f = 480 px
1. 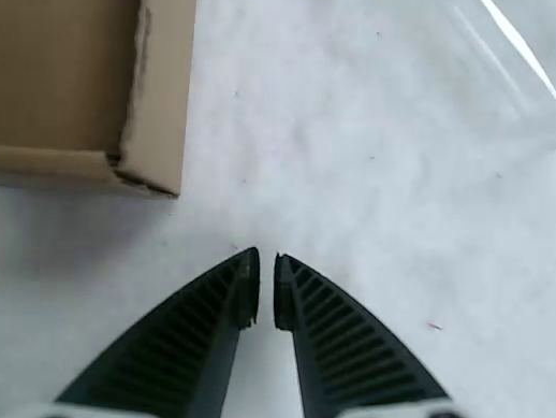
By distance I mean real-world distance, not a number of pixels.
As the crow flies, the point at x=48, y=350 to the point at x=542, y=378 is 15.4 centimeters.
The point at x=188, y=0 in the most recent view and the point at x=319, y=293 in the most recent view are 9.4 centimeters apart.
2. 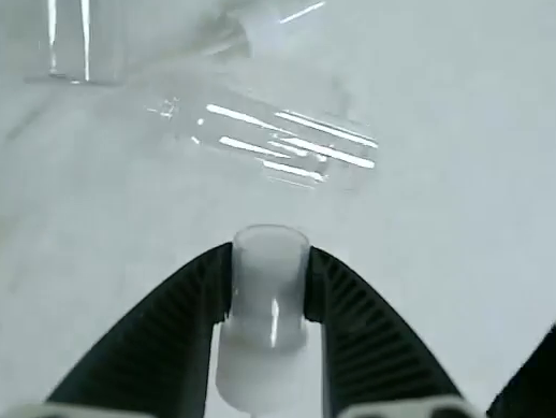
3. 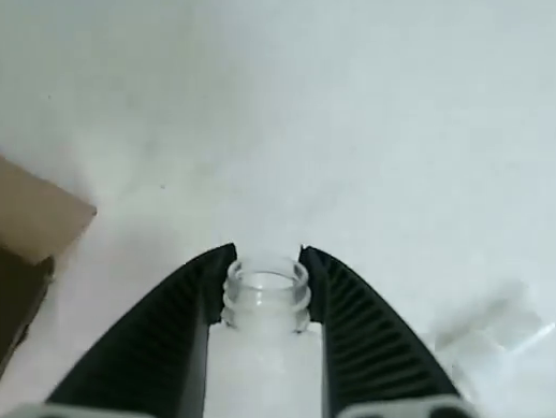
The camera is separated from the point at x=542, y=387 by 19.2 centimeters.
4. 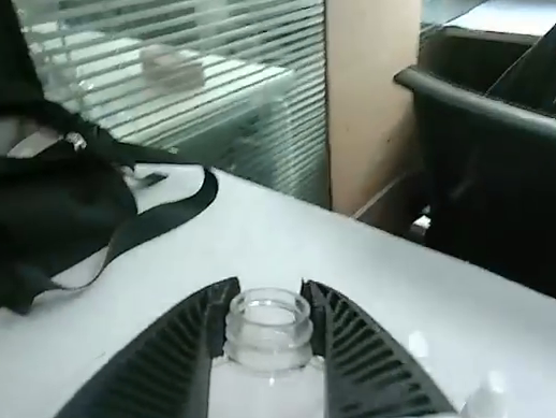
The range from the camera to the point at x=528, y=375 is 42.8 centimeters.
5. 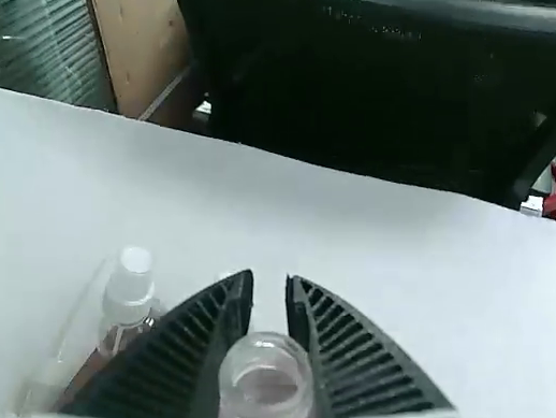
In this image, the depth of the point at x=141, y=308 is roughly 23.9 centimeters.
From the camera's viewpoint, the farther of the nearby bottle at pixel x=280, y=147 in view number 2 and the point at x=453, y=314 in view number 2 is the point at x=453, y=314 in view number 2.
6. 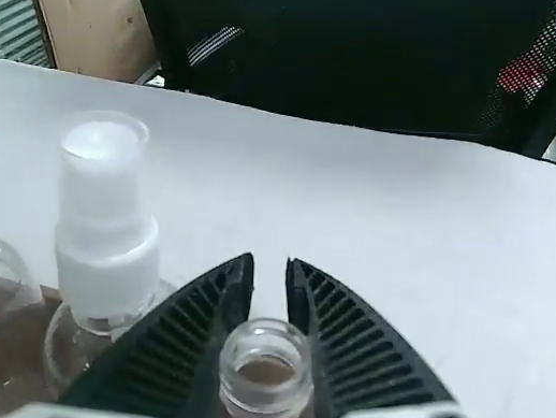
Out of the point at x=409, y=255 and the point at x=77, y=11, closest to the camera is the point at x=409, y=255.
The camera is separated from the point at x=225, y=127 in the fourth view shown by 107.9 centimeters.
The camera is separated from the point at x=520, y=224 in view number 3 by 18.1 centimeters.
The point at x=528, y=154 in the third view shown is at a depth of 17.7 centimeters.
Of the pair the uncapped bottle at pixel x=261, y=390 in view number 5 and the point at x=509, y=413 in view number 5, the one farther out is the point at x=509, y=413 in view number 5.
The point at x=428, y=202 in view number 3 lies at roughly 17.5 centimeters from the camera.
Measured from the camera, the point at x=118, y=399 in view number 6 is 8.4 centimeters away.
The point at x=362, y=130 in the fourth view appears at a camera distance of 137.2 centimeters.
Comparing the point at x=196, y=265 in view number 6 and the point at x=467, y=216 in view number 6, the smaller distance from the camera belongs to the point at x=196, y=265 in view number 6.
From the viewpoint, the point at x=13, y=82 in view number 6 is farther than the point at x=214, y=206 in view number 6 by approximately 12.5 centimeters.
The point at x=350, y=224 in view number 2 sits 27.2 centimeters from the camera.
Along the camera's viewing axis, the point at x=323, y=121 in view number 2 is 25.0 centimeters out.
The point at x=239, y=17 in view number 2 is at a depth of 22.3 centimeters.
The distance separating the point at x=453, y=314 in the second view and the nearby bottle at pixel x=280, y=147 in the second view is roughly 16.8 centimeters.
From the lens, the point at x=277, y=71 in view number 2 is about 23.5 centimeters away.
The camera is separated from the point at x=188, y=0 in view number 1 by 14.4 centimeters.
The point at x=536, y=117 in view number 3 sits 17.5 centimeters from the camera.
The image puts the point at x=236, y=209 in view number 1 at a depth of 15.7 centimeters.
